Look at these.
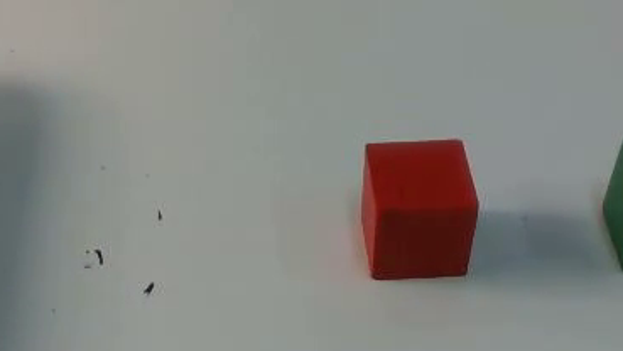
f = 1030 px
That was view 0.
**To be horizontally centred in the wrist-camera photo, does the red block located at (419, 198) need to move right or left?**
left

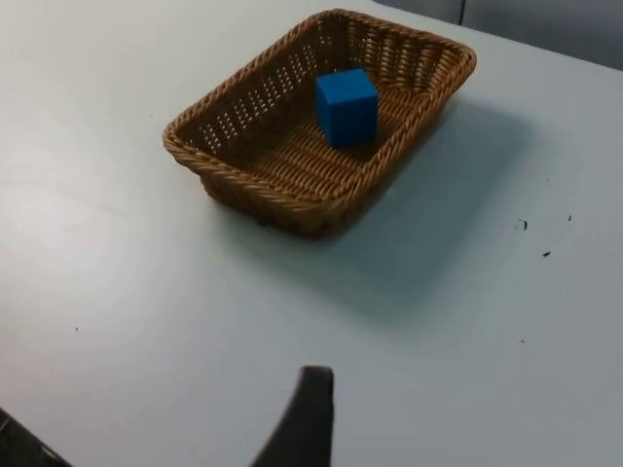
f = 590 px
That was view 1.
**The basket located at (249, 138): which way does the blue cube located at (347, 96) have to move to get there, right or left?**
left

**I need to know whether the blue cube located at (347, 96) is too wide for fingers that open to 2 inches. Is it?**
yes

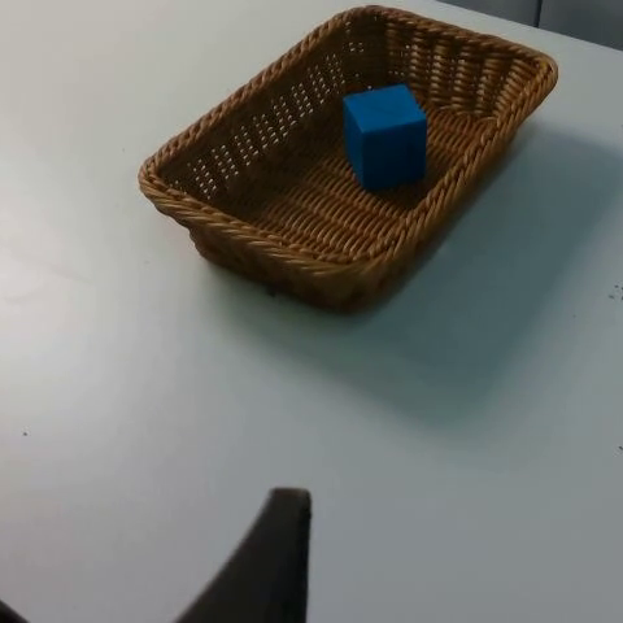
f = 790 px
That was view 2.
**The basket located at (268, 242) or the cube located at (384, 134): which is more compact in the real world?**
cube

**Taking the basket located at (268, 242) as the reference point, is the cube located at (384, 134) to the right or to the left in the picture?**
right

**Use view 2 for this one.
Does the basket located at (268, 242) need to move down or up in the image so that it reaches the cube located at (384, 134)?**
up

